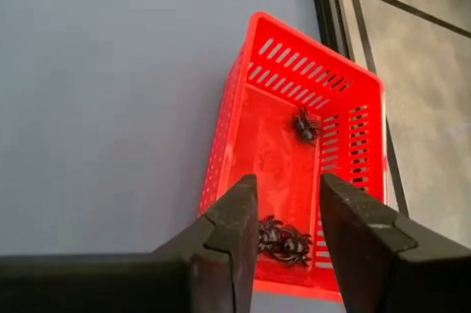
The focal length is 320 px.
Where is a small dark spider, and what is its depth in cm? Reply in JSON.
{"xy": [306, 127], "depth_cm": 25.2}
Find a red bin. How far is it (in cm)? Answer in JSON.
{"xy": [289, 75], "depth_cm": 23.1}
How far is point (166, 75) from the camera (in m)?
0.212
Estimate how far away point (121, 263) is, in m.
0.035
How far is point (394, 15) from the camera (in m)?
2.041
